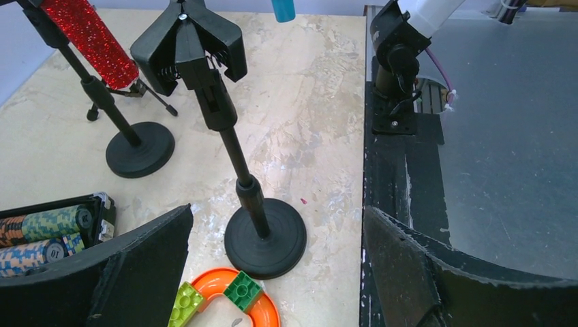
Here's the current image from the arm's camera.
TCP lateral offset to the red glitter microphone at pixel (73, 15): 0.206 meters left
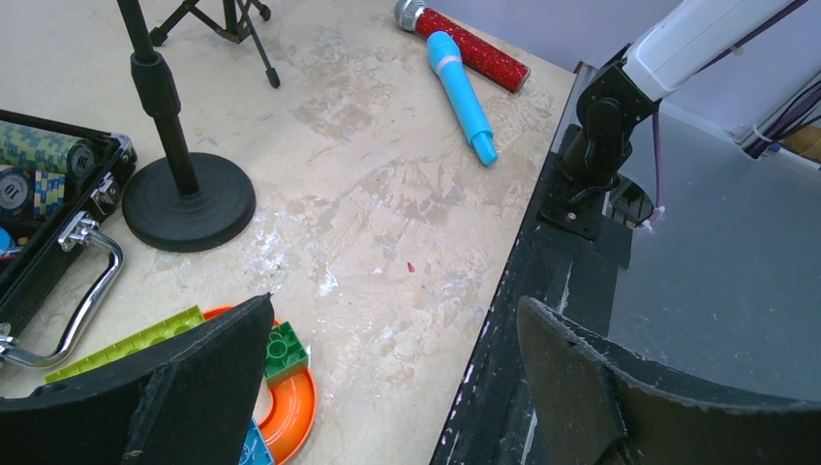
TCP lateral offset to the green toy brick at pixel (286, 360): 0.086 meters left
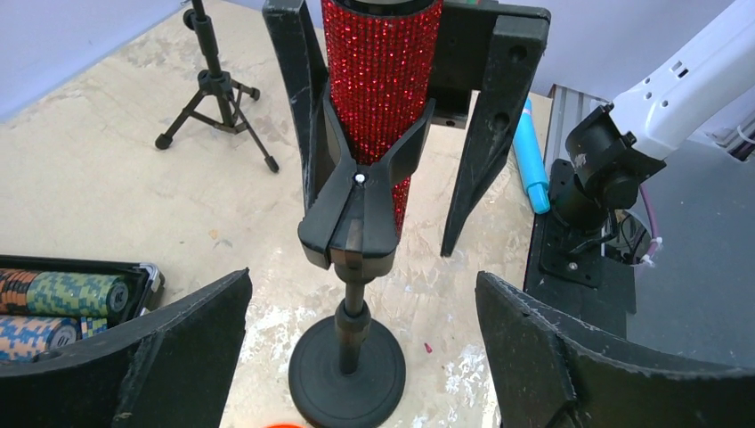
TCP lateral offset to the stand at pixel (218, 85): 0.188 meters left
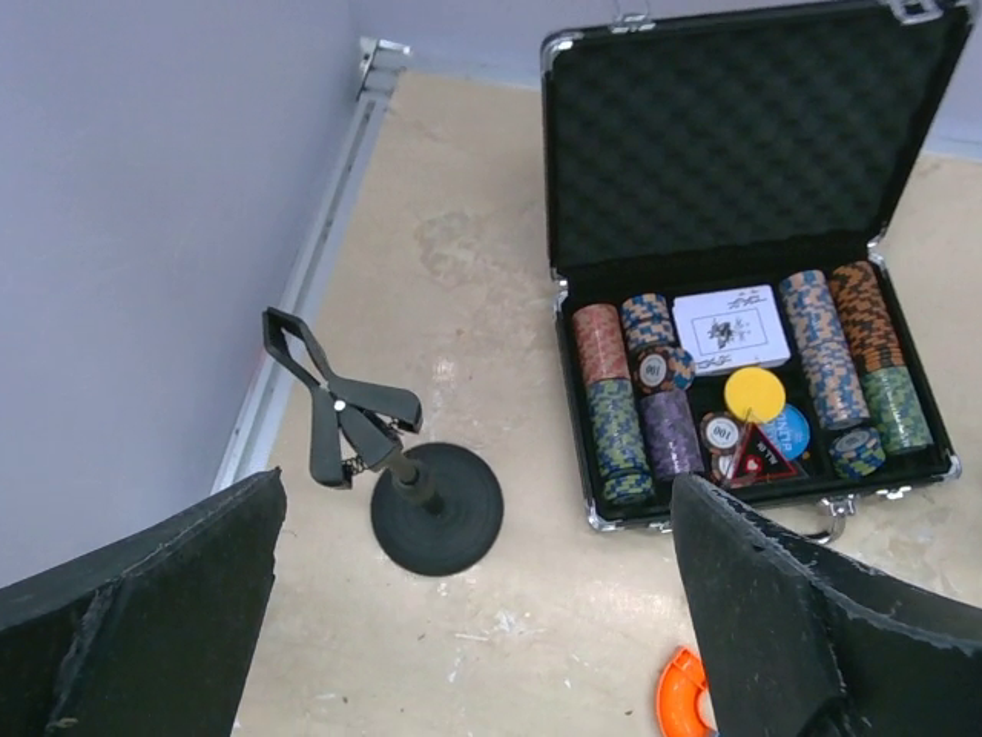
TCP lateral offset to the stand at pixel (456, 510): 0.038 meters left
